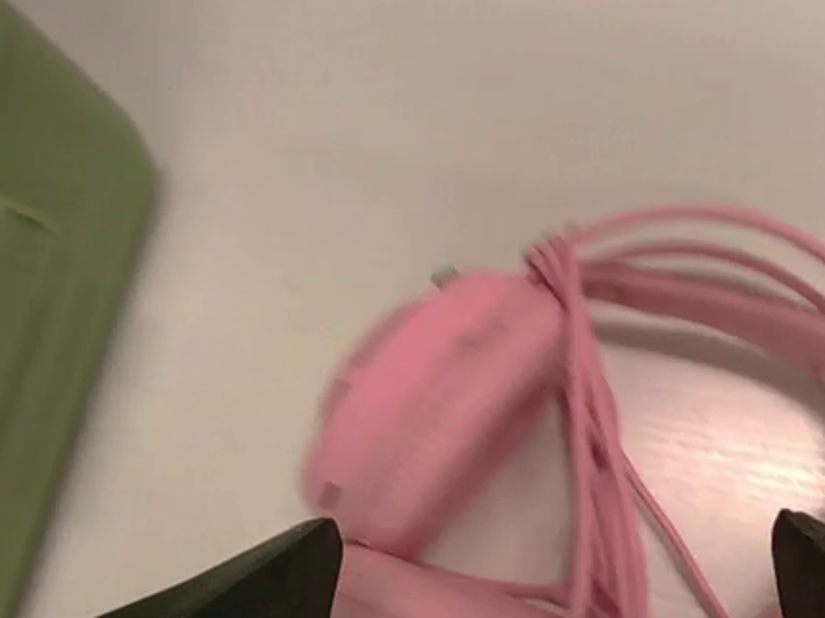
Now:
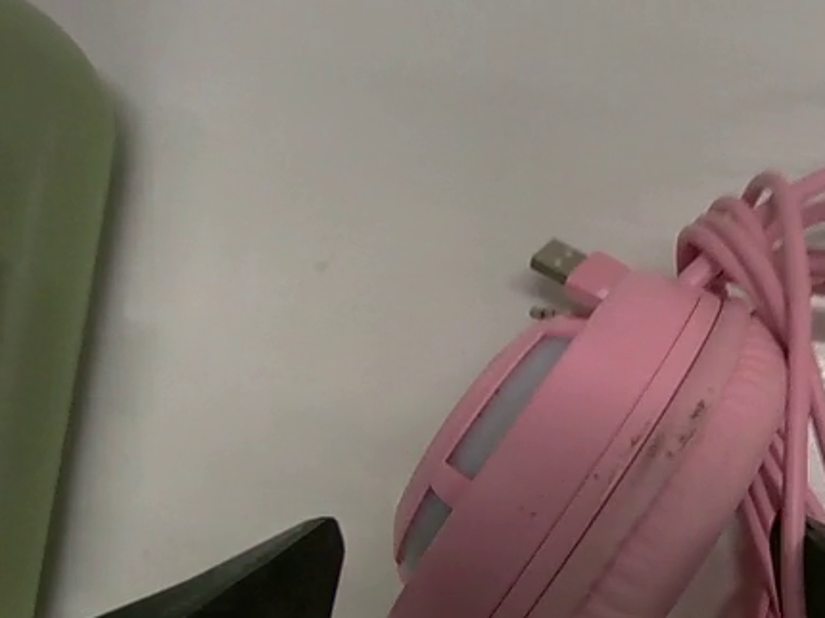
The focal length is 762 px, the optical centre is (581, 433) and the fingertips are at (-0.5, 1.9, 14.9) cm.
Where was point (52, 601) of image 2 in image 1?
[45, 553]
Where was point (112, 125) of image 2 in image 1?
[148, 177]
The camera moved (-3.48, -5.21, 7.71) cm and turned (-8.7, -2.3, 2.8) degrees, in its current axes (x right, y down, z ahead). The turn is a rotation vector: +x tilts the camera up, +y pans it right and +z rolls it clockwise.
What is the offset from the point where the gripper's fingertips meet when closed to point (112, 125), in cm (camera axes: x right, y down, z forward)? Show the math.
Match in image 1: (148, 177)
Lens distortion: small
Corrected for the turn = (148, 177) rotated by (8.7, 2.3, -2.8) degrees = (147, 70)
Disparity in y = 70 - 125 = -55 px
Pixels from centre = 70 - 433 = -363 px
Depth = (focal length · move down - pixels from centre · move ahead) / disparity = (762 · (-5.21) - (-363) · 7.71) / (-55) = (-3970.02 - (-2798.73)) / (-55) = -1171.29 / (-55) = 21.3 cm
Right of the camera ≈ -13.3 cm
Down from the camera ≈ -8.7 cm
Offset = (right, down, depth) - fingertips = (-13.3, -8.7, 21.3) - (-0.5, 1.9, 14.9) = (-12.8, -10.6, 6.4) cm
If I closed now, would that point be between the fingertips? no
